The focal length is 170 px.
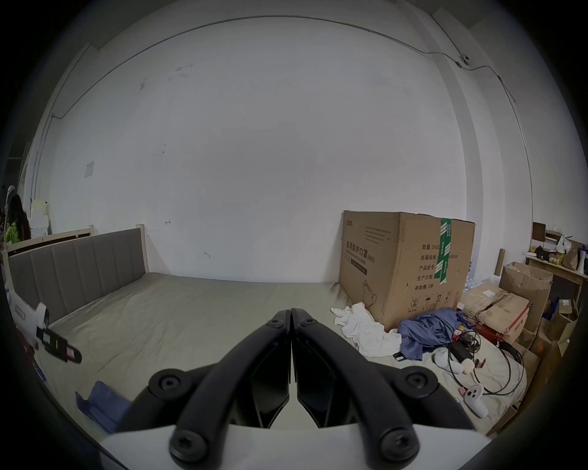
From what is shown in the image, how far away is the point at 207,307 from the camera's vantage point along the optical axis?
0.74 metres

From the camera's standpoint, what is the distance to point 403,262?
0.54m

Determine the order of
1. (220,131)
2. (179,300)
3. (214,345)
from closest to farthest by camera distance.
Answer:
(214,345), (179,300), (220,131)

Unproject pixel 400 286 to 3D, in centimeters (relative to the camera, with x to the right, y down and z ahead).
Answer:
(39.2, 18.9, 55.1)

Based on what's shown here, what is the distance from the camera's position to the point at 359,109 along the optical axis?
3.369 feet

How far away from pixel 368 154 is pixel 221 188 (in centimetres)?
103.8

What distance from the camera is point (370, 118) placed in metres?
1.04

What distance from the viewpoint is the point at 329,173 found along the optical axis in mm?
1083

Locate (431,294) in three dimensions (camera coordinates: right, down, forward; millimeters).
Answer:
(588, 254, 565)

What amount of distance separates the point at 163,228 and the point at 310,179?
1119mm

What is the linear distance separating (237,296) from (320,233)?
2.119 ft

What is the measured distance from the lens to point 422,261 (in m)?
0.54

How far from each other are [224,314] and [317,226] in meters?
0.76

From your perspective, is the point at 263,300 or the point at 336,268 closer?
the point at 263,300

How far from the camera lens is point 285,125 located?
1.02 m

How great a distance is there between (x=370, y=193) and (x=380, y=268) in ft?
2.18

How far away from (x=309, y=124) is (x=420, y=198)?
1.02 meters

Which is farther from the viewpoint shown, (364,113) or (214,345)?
(364,113)

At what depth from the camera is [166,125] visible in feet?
3.12

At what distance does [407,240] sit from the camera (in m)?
0.53

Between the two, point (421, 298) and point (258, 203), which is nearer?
point (421, 298)

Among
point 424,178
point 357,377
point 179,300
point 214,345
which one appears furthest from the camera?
point 424,178

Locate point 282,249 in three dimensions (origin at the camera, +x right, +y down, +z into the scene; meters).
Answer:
(-0.076, 0.093, 1.131)
